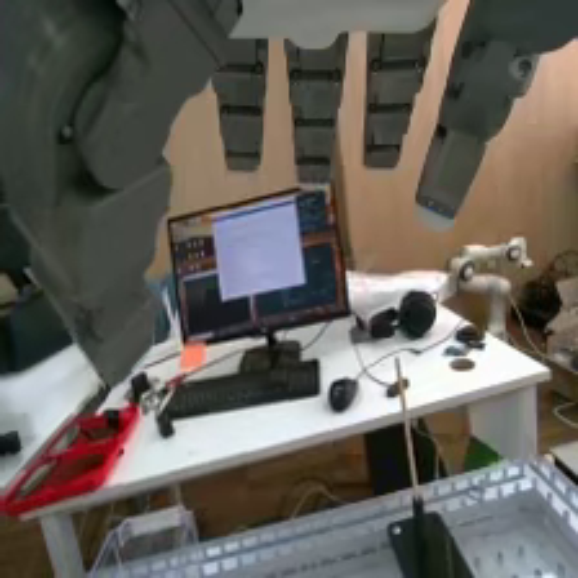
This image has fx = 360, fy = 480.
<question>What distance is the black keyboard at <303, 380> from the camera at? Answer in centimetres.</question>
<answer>Roughly 94.2 cm from the viewpoint.</answer>
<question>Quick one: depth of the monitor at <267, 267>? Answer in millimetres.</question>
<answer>Roughly 1095 mm from the viewpoint.</answer>
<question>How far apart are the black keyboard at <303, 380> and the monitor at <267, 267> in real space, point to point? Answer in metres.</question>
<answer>~0.300 m</answer>
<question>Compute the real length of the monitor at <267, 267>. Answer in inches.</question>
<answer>Estimated 20.3 in.</answer>
